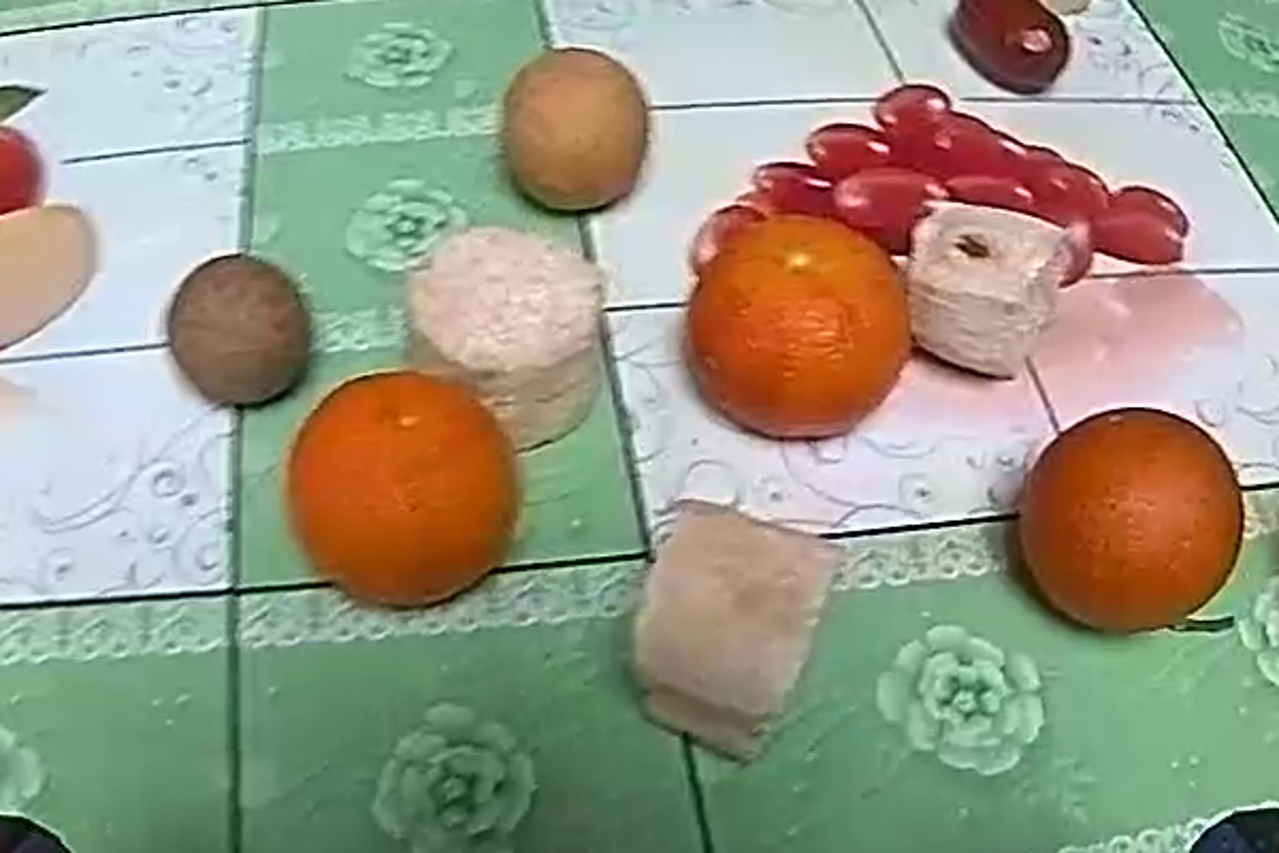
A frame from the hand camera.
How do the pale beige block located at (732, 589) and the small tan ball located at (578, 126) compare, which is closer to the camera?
the pale beige block
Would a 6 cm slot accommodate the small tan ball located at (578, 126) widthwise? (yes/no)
yes
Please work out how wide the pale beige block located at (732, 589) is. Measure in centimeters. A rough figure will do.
2 cm
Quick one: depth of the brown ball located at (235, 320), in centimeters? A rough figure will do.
18 cm
